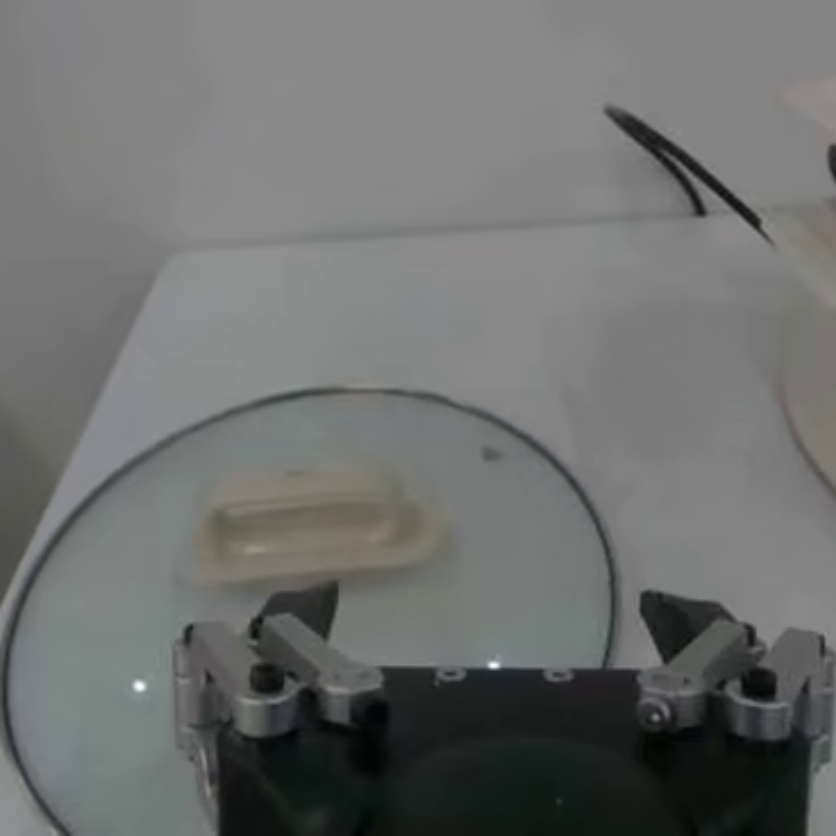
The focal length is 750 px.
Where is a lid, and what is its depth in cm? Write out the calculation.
Pixel: (480, 584)
Endpoints: (1, 711), (567, 473)
Span in the image = sqrt((567 - 1)**2 + (711 - 473)**2) = 614 px
Real span ~ 28.1 cm
Depth = focal length * real span / span in the image = 750 * 28.1 / 614 = 34.3 cm
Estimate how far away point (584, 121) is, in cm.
58.0
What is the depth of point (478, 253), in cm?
59.7
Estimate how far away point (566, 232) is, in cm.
62.0
